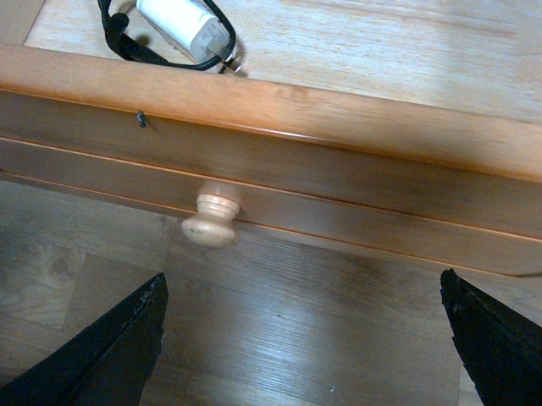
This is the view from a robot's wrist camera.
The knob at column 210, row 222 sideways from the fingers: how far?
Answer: Left by 3.2 cm.
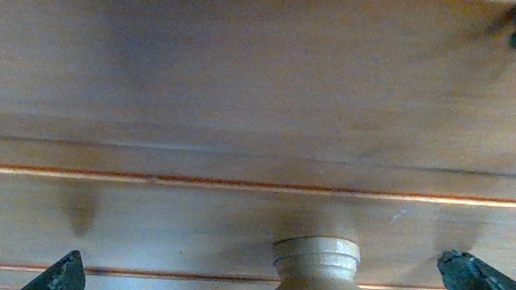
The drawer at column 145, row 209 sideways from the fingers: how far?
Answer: Left by 2.2 cm.
